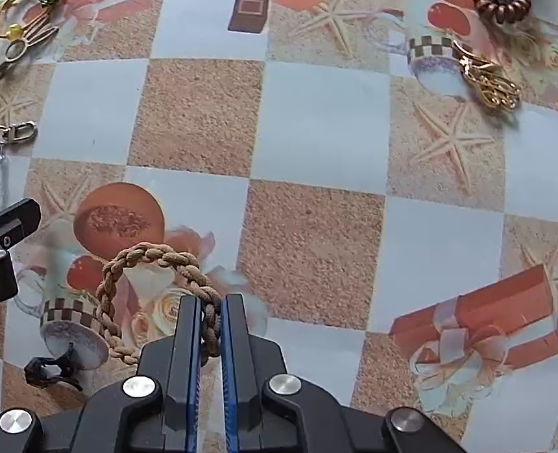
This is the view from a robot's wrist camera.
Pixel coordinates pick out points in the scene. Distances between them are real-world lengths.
how far away is the point at 446,16 from the point at 327,258
Approx. 15.5cm.

how far away is the point at 274,157 from the point at 36,238
Approx. 14.2cm.

how far away is the point at 117,70 from the point at 348,105
Approx. 13.0cm.

how far away is the point at 461,190 from the camera in this shot
Approx. 18.6cm.

Estimate the distance from the camera to the point at 274,157.
Approx. 19.3cm.

I'm checking: the point at 117,70 further than 30cm from the camera? Answer yes or no.
No.

Work out how far the point at 36,238 is from the camera's viewpoint.
Approx. 19.7cm.

How far from the camera would you say the point at 348,105 is?
Approx. 19.3cm.

